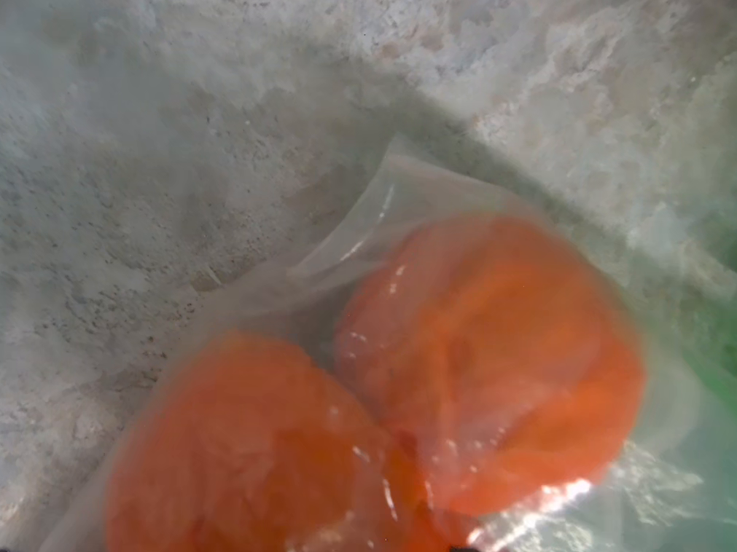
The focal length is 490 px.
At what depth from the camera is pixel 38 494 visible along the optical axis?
0.120m

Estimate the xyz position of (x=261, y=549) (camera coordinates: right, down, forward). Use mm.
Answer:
(-21, 51, 95)

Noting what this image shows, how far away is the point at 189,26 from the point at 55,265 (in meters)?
0.074

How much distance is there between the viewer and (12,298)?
0.368 ft

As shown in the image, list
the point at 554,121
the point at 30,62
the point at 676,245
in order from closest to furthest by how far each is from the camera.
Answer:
the point at 30,62, the point at 554,121, the point at 676,245

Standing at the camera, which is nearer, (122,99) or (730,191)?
(122,99)

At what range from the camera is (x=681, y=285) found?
0.261 m

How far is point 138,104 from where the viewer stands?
0.126 metres

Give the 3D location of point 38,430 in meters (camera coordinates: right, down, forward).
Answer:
(-0.092, 0.041, 0.119)

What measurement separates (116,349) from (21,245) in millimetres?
38

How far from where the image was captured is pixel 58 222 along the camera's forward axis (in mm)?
117

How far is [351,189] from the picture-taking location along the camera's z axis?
6.52 inches

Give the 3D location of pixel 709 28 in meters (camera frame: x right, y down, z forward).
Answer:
(0.131, -0.094, 0.249)

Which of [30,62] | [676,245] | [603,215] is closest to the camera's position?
[30,62]

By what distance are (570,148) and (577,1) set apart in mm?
49

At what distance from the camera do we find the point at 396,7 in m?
0.168

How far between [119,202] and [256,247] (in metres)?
0.043

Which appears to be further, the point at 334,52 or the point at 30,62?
the point at 334,52

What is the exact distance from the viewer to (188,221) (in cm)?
13.7

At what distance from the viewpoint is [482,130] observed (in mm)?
192

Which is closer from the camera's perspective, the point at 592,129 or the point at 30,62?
the point at 30,62

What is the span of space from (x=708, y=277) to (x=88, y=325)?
0.267 m
